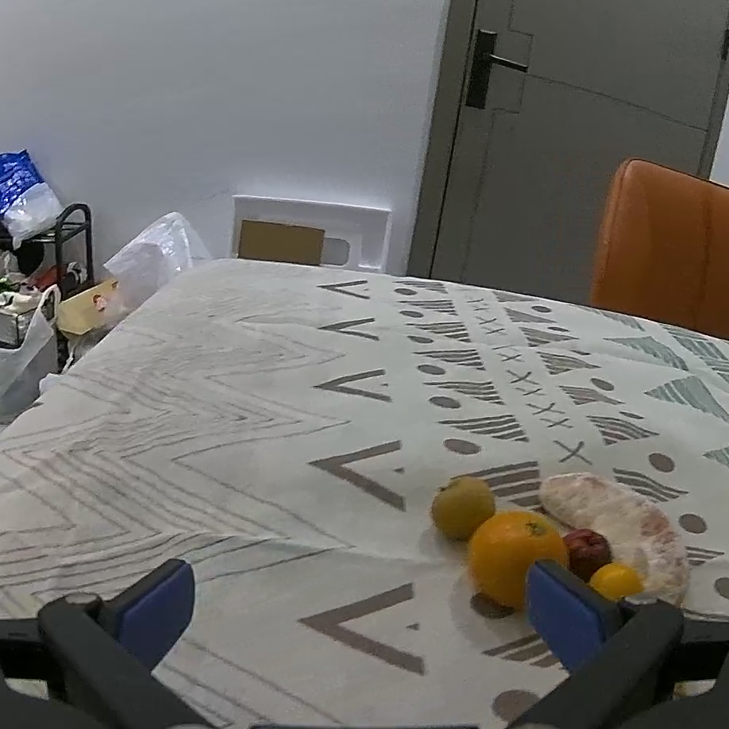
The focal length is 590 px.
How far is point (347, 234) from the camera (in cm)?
165.0
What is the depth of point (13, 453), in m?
0.25
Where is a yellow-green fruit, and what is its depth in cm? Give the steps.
Location: (463, 504)
Endpoints: (439, 529), (486, 483)
Apparent size = √((486 - 439)² + (529 - 483)²) = 66 px
Real size ≈ 2.8 cm
Depth = focal length · real size / apparent size = 590 · 2.8 / 66 = 25.0 cm
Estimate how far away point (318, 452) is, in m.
0.28
